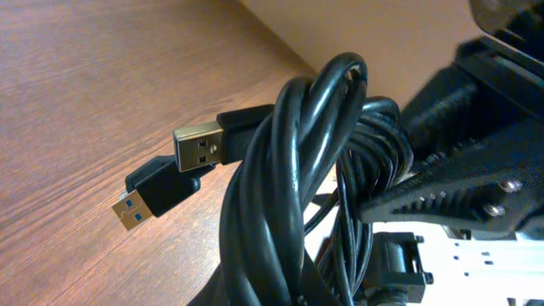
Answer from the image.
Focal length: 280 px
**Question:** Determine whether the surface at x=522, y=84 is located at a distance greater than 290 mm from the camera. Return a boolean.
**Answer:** false

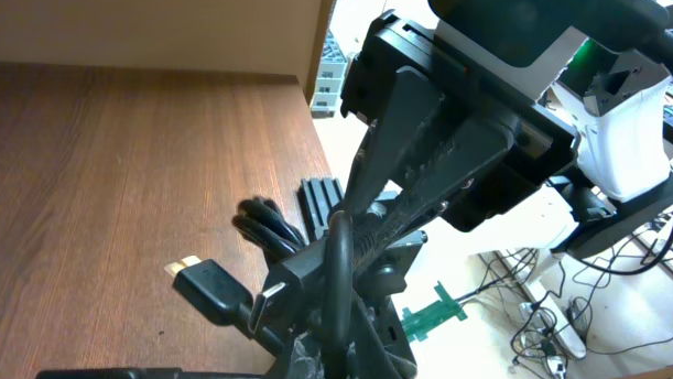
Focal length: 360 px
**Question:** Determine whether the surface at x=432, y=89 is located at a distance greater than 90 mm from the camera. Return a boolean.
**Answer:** true

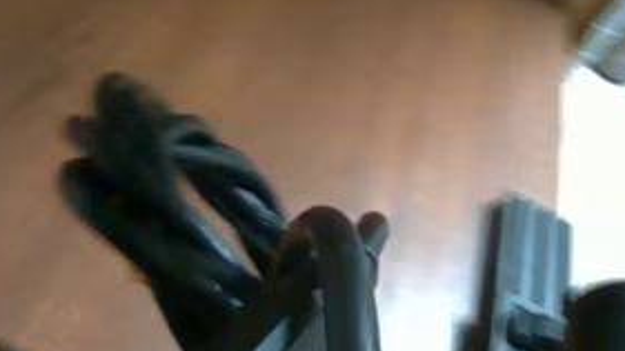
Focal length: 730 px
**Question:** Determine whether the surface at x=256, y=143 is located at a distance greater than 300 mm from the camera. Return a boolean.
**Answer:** true

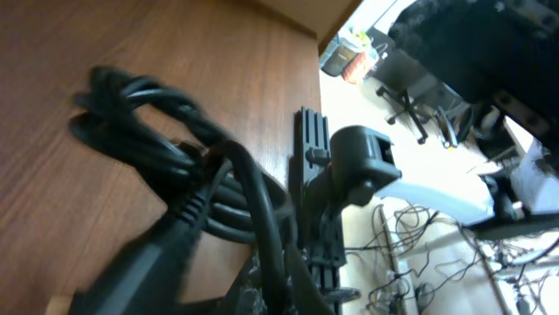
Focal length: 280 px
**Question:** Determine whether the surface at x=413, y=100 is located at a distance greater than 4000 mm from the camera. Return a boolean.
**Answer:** false

